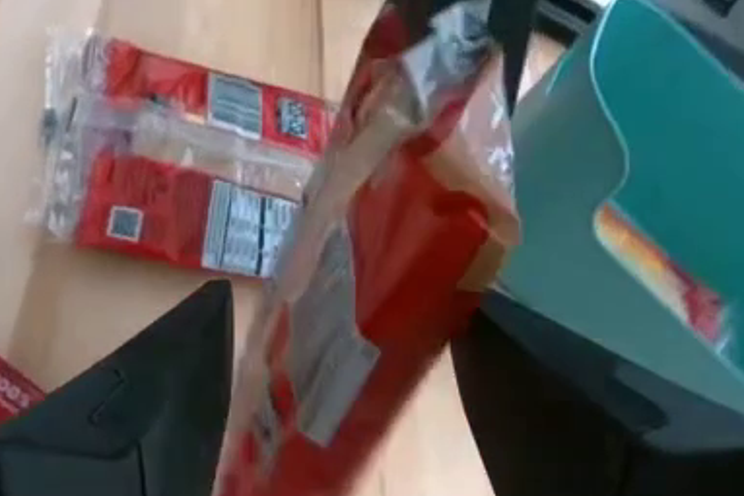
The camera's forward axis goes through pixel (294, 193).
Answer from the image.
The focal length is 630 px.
Q1. Hey, could you tell me where the barcode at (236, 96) sits relative to the gripper camera? Give me x, y, z in m, with the axes defined as x right, y down, z forward.
A1. (-0.028, -0.049, 0.315)

